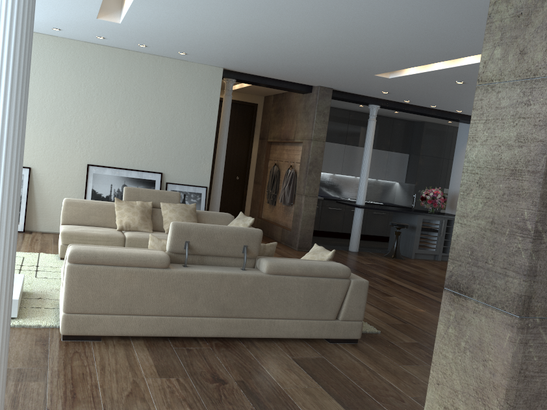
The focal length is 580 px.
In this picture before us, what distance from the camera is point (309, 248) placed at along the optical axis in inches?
418

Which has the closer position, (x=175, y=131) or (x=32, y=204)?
(x=32, y=204)

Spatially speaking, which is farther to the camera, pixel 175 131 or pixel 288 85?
pixel 288 85

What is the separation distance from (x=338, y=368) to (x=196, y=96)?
6.23 m

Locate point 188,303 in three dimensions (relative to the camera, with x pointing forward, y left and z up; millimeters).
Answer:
(4556, 679, -782)

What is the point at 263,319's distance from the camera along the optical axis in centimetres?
481

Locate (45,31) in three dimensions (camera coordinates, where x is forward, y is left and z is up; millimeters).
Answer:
(8466, 3318, 2530)

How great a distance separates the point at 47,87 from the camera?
8.77 metres

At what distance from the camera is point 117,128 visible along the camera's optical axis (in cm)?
920

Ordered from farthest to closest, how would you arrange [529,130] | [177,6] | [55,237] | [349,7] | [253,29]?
1. [55,237]
2. [253,29]
3. [177,6]
4. [349,7]
5. [529,130]

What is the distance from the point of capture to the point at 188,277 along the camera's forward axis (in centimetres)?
454

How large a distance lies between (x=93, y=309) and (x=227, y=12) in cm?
337

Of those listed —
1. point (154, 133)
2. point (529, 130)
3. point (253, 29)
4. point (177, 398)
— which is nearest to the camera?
point (529, 130)

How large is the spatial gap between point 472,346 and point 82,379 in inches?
94.0

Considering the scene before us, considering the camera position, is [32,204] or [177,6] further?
[32,204]

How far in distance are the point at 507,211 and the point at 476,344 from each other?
0.62 metres

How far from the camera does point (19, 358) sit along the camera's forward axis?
3835mm

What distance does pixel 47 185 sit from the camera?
8918 millimetres

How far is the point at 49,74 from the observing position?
28.8ft

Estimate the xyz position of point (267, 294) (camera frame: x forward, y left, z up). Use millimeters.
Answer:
(4786, 52, -745)

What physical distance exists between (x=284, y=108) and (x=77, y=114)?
437 centimetres

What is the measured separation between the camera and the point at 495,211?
2.59 meters

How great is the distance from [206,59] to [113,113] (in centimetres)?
171
